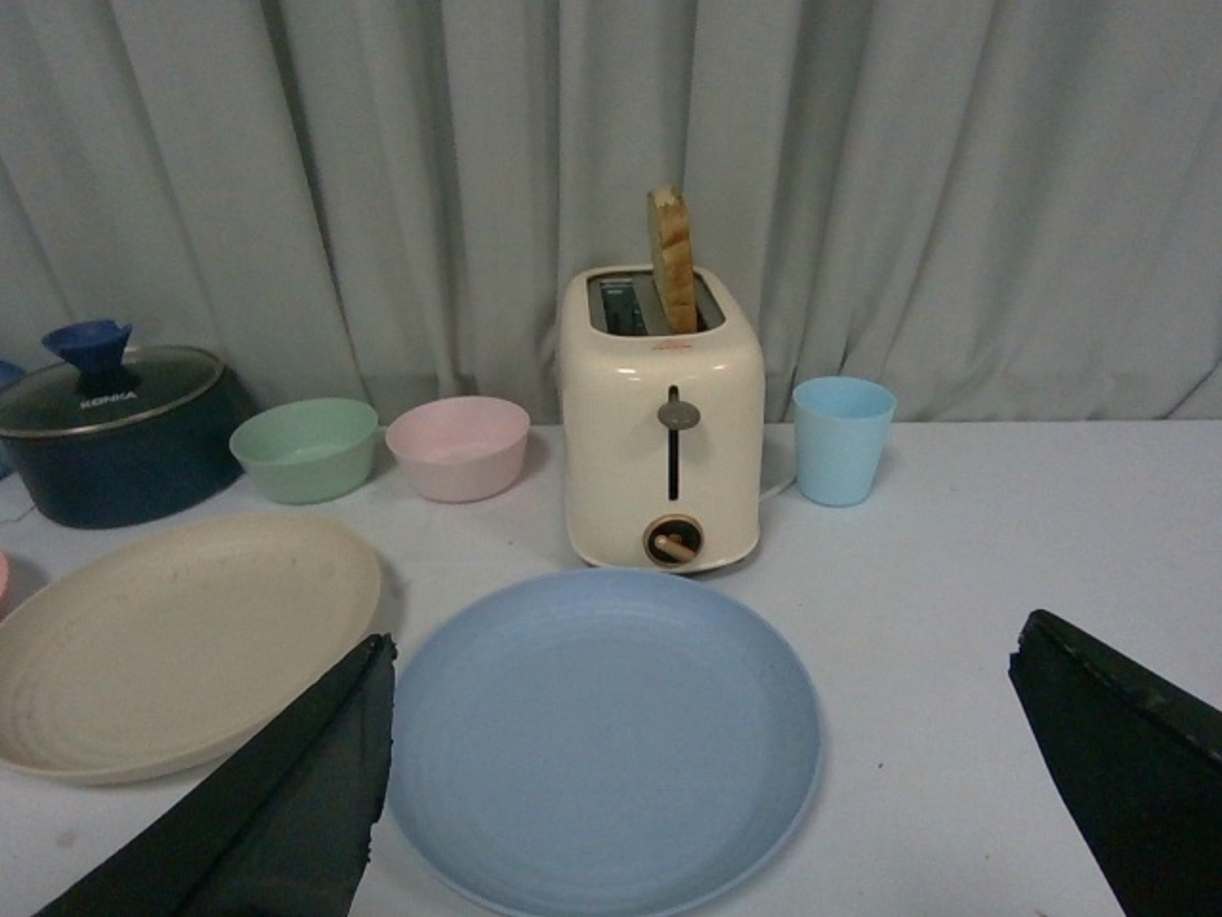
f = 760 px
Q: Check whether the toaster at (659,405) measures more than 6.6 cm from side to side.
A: Yes
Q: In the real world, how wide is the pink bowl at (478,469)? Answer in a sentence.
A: The span of the pink bowl at (478,469) from edge to edge is 11.2 cm.
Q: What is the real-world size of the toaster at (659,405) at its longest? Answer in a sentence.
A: The overall length of the toaster at (659,405) works out to 18.0 cm.
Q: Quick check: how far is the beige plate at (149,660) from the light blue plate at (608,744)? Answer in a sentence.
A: The estimated distance from the light blue plate at (608,744) to the beige plate at (149,660) is 28.8 cm.
